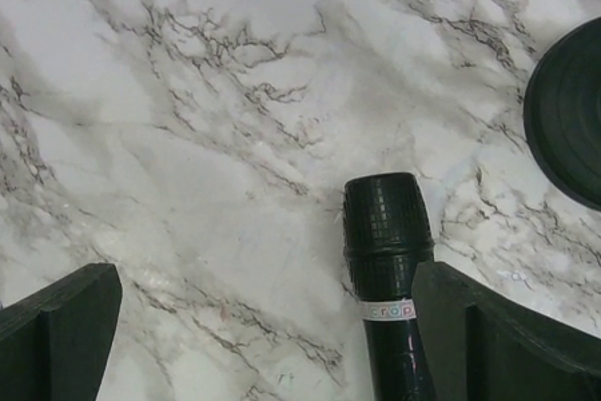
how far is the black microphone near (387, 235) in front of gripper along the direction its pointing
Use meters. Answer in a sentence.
The along-axis distance from the fingertips to the black microphone near (387, 235) works out to 0.069 meters.
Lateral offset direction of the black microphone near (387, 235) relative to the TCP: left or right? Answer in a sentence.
Compared with the jaws, the black microphone near (387, 235) is off to the right.
